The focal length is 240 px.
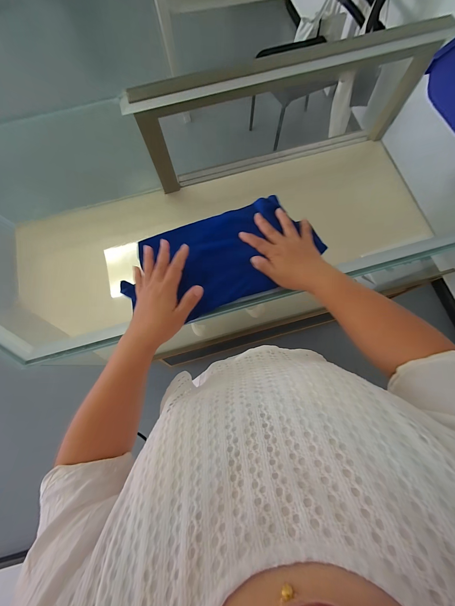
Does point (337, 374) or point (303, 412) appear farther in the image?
point (337, 374)

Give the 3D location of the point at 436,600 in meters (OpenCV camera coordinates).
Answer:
(0.100, 0.143, 0.114)

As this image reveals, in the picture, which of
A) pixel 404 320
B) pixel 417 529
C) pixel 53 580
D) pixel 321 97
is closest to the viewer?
pixel 417 529

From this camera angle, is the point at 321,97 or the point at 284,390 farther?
the point at 321,97

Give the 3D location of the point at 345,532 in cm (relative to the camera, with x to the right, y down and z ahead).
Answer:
(7.0, 13.6, 14.1)

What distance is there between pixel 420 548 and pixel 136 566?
171 mm

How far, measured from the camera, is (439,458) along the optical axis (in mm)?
156

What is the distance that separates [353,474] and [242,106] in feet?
7.037

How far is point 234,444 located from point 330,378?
0.358 ft

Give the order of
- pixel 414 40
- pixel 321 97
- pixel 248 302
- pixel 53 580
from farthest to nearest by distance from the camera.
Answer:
pixel 321 97, pixel 414 40, pixel 248 302, pixel 53 580

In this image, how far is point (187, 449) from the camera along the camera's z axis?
8.32 inches

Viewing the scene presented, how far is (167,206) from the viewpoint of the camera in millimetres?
811

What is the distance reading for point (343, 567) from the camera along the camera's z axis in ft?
0.429

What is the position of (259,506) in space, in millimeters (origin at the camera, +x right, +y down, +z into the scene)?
(22, 141, 164)

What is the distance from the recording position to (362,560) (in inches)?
5.14

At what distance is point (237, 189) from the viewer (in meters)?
0.859

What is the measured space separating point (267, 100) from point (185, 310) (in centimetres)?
191.9

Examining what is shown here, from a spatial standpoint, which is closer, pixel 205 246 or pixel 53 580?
pixel 53 580

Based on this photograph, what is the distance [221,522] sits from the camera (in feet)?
0.532

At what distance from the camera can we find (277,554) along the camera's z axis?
0.469ft

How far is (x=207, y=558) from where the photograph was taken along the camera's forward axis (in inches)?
5.90

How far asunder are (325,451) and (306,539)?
0.176ft

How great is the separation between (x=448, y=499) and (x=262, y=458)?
0.372ft
